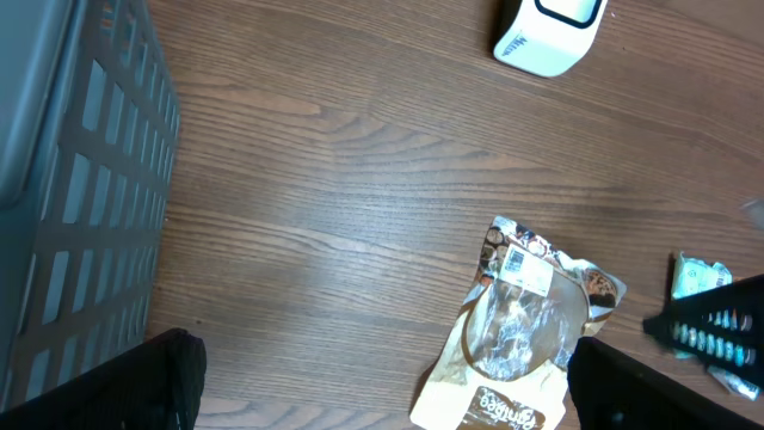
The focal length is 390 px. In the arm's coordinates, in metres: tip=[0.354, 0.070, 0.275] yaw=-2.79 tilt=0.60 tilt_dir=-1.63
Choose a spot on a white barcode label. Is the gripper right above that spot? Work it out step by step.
White barcode label: pixel (527, 272)
Spot straight below the gripper: (305, 278)
Offset right in the image ≈ 0.240 m
Offset up in the image ≈ 0.003 m
Image right, in the arm's axes = (cos(yaw), sin(yaw)) = (cos(-2.79), sin(-2.79)) = (-0.939, -0.344)
Image up, in the arm's axes = (-sin(yaw), cos(yaw)) = (0.344, -0.939)
Move = offset right × image right + offset up × image up = 0.240 × (-0.939, -0.344) + 0.003 × (0.344, -0.939) = (-0.224, -0.085) m
Goal = tip + move = (0.354, 0.070) + (-0.224, -0.085) = (0.130, -0.015) m
Length of the move = √((-0.224)² + (-0.085)²) = 0.240 m
Lined up (within 0.02 m)? 0.240 ≥ 0.02, so no
